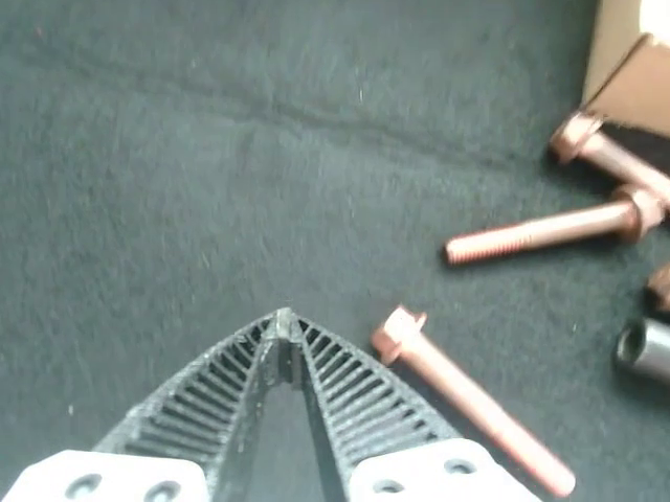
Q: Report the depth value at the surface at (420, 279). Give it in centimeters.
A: I'd say 16cm.
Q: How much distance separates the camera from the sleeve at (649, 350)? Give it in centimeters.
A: Its depth is about 14cm.
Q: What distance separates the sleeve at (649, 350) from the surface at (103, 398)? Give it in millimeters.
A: Roughly 163mm in a straight line.
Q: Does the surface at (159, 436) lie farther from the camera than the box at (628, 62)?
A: No.
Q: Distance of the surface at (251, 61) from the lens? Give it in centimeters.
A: I'd estimate 19cm.
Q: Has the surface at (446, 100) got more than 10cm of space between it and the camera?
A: Yes.
